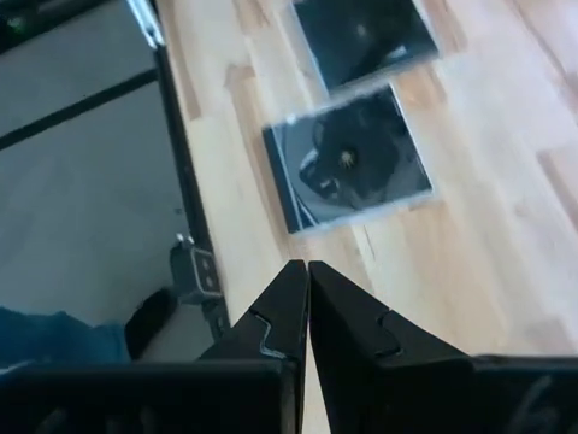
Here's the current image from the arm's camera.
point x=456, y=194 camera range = 36.6 cm
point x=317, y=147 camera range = 40.8 cm
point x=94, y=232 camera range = 140.9 cm
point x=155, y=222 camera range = 136.1 cm
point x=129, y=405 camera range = 3.4 cm
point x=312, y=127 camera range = 41.5 cm
